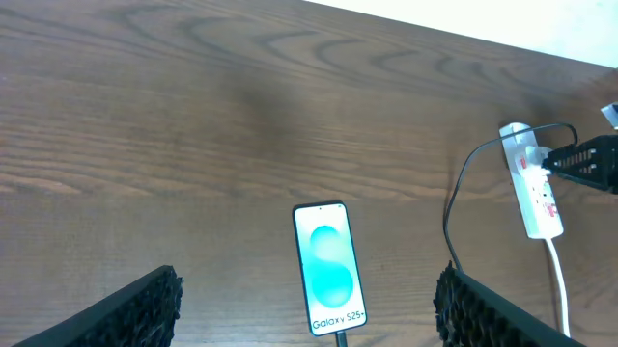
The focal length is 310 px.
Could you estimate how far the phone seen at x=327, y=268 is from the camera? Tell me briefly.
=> 39.9 cm from the camera.
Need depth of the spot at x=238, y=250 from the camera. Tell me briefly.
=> The depth is 38.0 cm.
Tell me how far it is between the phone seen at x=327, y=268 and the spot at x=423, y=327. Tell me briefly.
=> That's roughly 15.8 cm.
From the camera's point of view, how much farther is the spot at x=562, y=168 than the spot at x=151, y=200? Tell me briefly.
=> Around 8.4 cm, I think.
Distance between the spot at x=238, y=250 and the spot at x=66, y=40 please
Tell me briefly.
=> Roughly 34.6 cm.
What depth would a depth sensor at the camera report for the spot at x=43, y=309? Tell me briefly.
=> Depth: 30.7 cm.
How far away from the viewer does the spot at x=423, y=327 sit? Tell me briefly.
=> 42.1 cm or so.
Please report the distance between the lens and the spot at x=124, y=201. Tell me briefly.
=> Its depth is about 35.8 cm.
